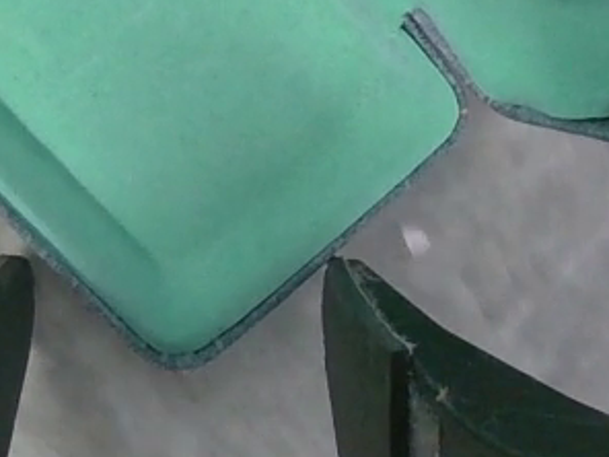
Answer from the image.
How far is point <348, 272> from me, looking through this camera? 13.2 cm
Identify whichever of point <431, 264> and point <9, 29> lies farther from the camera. point <431, 264>
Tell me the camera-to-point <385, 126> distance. 15.6 cm
